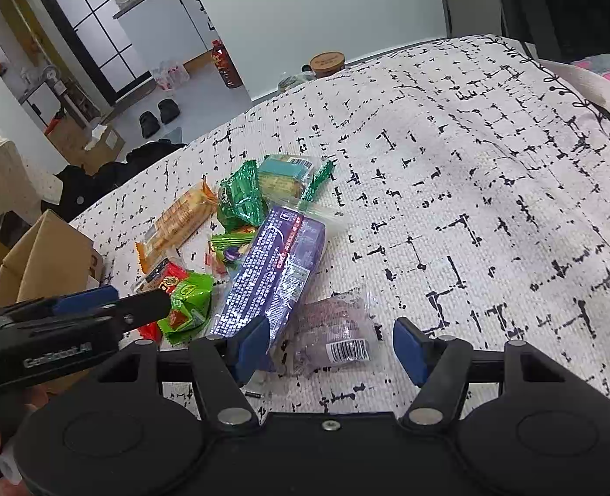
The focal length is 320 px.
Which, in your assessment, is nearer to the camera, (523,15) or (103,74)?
(523,15)

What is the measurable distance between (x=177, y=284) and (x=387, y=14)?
1310mm

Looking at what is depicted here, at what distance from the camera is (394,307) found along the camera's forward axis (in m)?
0.19

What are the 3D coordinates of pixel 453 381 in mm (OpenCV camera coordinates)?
(35, 32, 67)

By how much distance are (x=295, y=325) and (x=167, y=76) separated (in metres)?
2.34

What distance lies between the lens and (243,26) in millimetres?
1031

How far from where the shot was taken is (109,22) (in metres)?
1.94

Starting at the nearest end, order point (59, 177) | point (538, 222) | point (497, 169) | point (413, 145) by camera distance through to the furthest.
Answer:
1. point (538, 222)
2. point (497, 169)
3. point (413, 145)
4. point (59, 177)

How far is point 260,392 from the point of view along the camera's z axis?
18.9cm

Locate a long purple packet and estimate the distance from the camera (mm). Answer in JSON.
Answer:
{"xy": [274, 280], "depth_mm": 194}

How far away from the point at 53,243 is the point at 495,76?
0.48m

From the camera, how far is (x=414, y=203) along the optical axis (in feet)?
0.72

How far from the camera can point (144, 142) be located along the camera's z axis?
5.360 ft

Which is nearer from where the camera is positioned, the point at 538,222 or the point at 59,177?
the point at 538,222

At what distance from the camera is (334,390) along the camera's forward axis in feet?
0.57

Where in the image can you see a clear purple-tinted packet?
(335, 334)

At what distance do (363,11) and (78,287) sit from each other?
130.6 centimetres

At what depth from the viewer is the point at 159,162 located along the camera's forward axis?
1.334 feet

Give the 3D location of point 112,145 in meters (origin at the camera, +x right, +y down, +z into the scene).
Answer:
(-1.173, -0.606, 1.645)
